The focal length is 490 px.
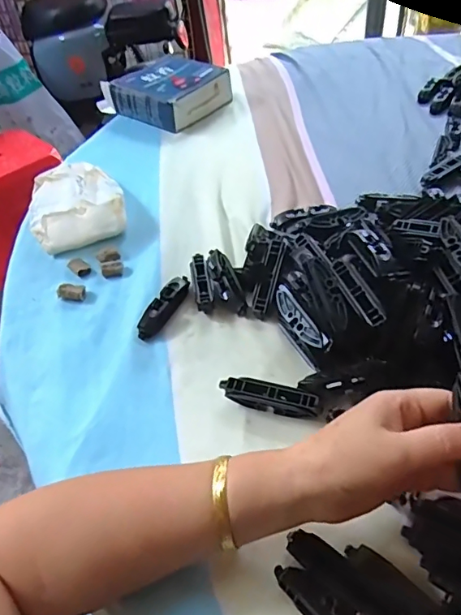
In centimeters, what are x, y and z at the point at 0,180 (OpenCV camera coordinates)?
(-70.4, -38.8, 150.9)

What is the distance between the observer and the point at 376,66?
88.3cm

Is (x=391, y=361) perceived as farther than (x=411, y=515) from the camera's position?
Yes

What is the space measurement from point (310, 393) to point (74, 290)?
268 millimetres

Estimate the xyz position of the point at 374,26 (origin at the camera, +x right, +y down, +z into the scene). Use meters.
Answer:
(0.698, -1.362, 2.390)

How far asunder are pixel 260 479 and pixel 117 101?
0.71 metres

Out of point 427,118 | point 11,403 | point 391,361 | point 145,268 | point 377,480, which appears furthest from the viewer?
point 427,118

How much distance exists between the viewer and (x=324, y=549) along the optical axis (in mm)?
312

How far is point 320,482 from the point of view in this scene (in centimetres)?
27.1

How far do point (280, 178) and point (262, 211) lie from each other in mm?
76

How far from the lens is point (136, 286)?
1.703 ft

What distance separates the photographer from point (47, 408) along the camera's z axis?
420mm

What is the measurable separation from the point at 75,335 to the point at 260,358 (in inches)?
7.22

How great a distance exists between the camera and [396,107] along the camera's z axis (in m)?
0.77

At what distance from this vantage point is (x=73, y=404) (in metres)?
0.42

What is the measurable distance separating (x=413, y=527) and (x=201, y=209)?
41.4cm

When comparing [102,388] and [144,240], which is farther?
[144,240]

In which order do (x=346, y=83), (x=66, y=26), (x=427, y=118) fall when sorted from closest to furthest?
(x=427, y=118)
(x=346, y=83)
(x=66, y=26)

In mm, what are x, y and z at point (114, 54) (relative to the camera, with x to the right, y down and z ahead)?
(-528, -1154, 2252)

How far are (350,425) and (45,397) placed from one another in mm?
272

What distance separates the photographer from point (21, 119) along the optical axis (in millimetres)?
2156

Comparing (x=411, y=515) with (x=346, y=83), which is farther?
(x=346, y=83)

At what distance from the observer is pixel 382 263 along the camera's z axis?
16.42 inches
